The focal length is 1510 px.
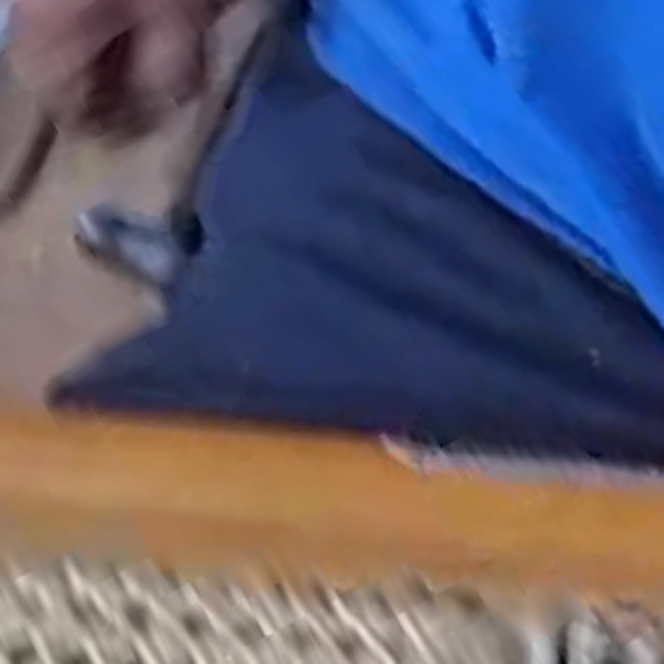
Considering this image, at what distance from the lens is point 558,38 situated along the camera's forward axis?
0.346 meters

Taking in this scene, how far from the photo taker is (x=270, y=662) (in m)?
0.367

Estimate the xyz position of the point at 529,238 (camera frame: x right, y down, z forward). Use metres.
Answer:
(0.051, -0.024, 0.396)

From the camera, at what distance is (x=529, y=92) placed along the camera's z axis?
0.363m

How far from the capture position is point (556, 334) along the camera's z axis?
388 millimetres

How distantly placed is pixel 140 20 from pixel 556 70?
5.49 inches

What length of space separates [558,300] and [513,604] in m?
0.076

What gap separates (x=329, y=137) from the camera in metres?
0.424

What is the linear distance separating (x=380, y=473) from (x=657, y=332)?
77 millimetres

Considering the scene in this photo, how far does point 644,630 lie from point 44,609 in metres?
0.140

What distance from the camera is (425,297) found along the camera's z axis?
39.8cm

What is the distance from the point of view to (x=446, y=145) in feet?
1.309

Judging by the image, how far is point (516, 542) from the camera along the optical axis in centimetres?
37.2

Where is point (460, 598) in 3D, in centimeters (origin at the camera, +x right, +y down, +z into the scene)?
(2.9, 6.2, 36.8)

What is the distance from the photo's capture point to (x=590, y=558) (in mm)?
370

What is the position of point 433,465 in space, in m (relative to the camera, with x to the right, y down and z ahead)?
(0.024, 0.032, 0.377)

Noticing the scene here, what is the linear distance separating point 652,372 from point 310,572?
0.318 feet
